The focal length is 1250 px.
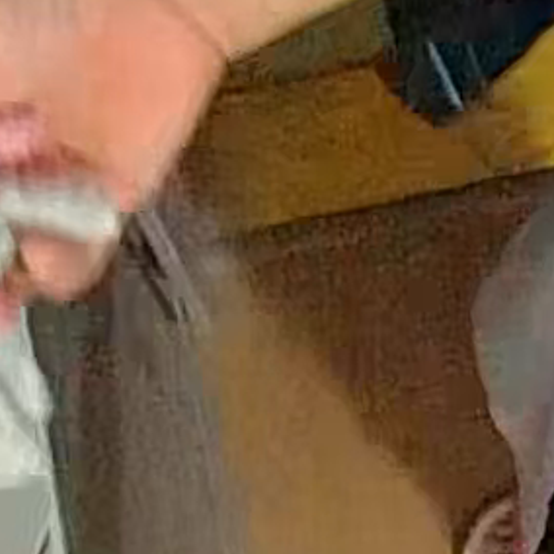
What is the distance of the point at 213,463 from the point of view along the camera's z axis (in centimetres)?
126.9

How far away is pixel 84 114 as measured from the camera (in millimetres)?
352

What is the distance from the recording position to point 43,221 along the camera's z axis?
341 millimetres

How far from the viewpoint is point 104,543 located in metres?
1.26

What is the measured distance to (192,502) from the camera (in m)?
1.27

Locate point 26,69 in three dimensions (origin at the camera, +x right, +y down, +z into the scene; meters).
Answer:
(-0.066, -0.055, 0.337)

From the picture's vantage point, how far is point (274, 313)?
1252 mm

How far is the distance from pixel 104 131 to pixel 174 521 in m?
0.96

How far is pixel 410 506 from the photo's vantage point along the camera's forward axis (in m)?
1.29

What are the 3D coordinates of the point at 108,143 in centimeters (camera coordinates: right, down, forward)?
(-4.8, -3.8, 36.0)

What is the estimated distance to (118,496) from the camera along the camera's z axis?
1.26 m

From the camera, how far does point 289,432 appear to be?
1266 mm

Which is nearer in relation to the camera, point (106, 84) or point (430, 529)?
point (106, 84)

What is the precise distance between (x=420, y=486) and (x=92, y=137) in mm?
991

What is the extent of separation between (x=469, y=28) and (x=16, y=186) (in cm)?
14.6

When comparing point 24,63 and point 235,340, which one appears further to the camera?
point 235,340

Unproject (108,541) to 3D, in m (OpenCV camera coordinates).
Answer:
(-0.169, 0.266, 1.261)

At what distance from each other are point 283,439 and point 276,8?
3.113ft

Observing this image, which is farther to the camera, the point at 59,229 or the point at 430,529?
the point at 430,529

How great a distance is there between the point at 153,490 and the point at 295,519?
5.88 inches

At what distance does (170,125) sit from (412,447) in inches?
38.03
